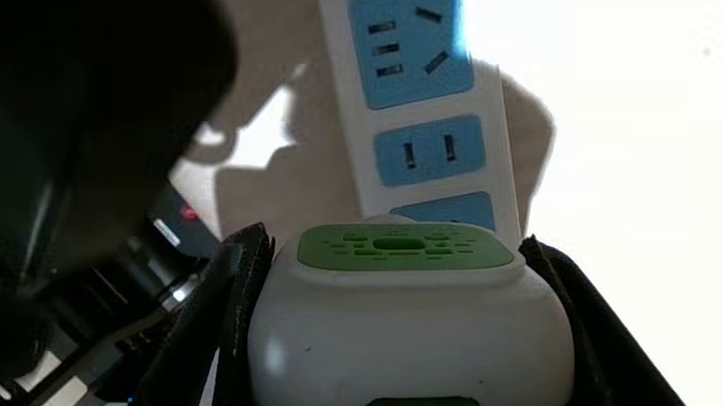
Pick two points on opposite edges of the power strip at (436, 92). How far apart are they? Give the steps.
True span ~ 5.6 cm
Opposite edges: (341, 111), (501, 80)
Apparent span = sqrt((501 - 341)**2 + (111 - 80)**2) = 163 px
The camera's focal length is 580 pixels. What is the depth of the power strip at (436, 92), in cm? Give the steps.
Distance = focal length * true span / apparent span = 580 * 5.6 / 163 = 19.9 cm
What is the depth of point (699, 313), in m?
0.215
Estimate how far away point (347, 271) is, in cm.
8.7
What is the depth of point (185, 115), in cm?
10.1
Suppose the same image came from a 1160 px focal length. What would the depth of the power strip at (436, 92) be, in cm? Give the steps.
Distance = focal length * true span / apparent span = 1160 * 5.6 / 163 = 39.9 cm
